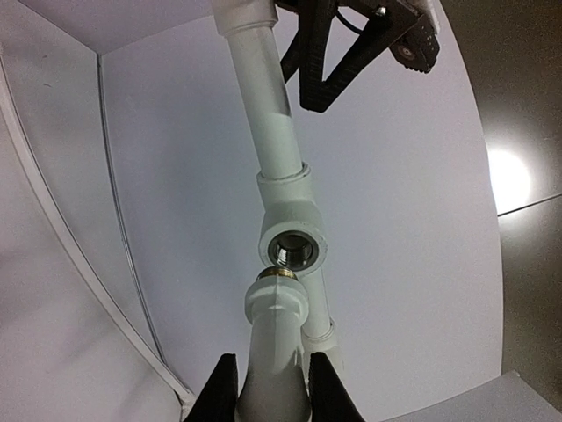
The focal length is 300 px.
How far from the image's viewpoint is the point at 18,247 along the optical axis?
1.043 feet

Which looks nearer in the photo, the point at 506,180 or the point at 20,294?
the point at 20,294

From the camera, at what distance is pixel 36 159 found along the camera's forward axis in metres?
0.36

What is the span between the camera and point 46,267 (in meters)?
0.37

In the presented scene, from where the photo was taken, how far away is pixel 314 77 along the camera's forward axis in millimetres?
150

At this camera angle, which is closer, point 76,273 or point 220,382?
point 220,382

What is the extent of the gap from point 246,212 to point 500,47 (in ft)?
2.87

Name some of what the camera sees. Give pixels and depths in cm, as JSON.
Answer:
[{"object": "top pipe", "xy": [263, 105], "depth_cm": 16.6}, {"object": "white tap", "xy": [277, 326], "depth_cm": 10.3}]

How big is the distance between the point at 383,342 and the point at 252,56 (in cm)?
71.5

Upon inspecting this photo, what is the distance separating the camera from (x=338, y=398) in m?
0.07

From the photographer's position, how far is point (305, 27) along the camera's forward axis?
5.10 inches

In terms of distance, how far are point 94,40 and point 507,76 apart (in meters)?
1.10

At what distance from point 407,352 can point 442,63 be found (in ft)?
2.42

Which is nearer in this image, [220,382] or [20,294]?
[220,382]

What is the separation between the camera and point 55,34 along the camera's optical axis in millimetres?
434

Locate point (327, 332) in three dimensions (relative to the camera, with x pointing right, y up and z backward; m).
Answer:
(0.048, -0.110, -0.259)

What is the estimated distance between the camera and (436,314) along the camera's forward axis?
0.66 m

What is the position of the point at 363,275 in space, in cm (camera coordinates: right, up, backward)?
(20.3, -14.5, -65.8)
